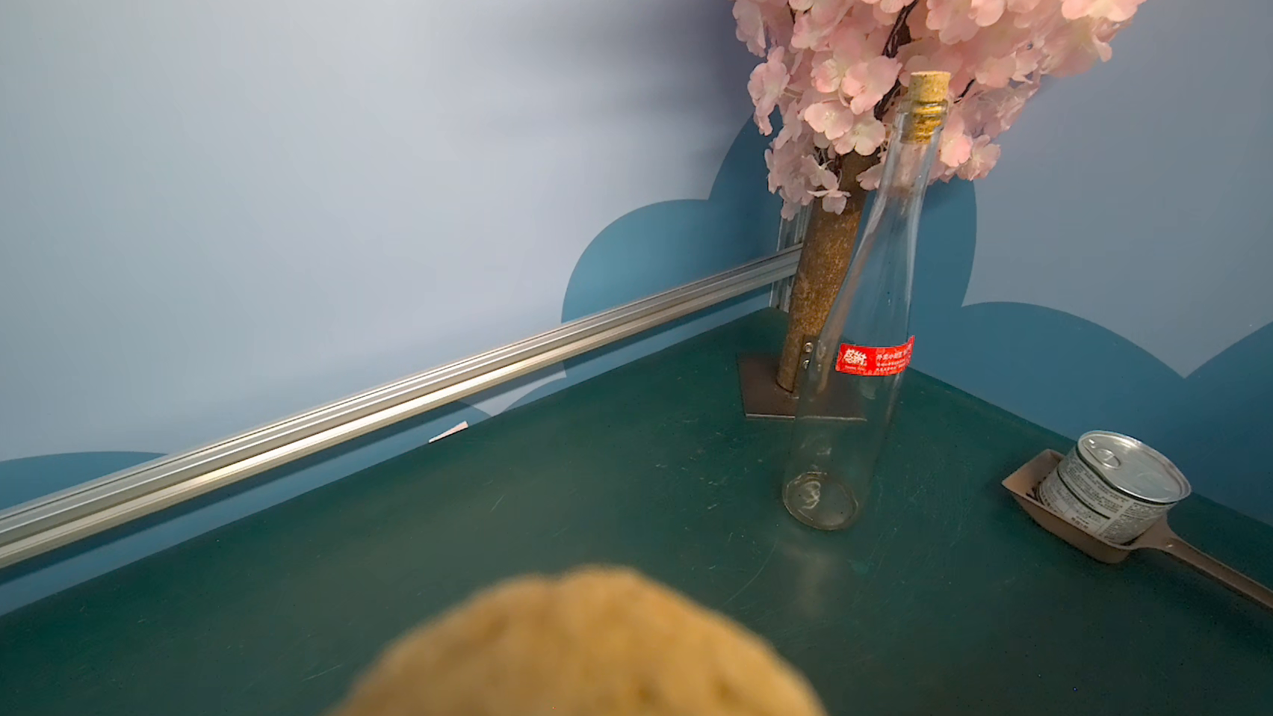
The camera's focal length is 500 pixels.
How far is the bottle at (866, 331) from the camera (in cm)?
35.8
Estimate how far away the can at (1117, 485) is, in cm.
44.8
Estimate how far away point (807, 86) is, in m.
0.447
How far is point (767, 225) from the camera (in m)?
0.789
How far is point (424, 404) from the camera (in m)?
0.526
